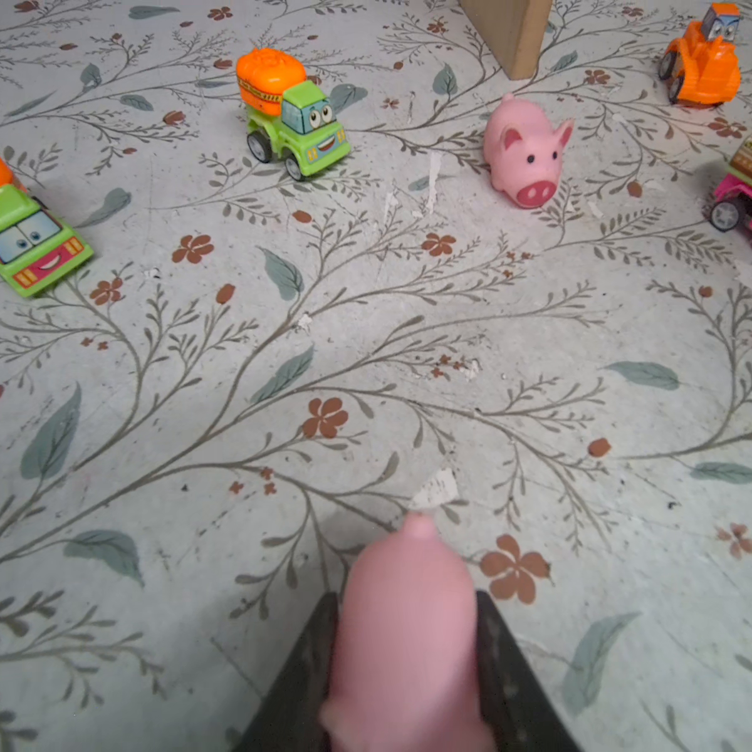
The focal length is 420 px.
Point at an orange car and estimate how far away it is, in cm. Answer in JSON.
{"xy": [701, 64], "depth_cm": 22.4}
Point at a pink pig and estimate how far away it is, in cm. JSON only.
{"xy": [522, 145], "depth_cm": 17.8}
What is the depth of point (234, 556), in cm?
12.3
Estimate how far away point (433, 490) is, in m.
0.133
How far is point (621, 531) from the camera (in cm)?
12.8
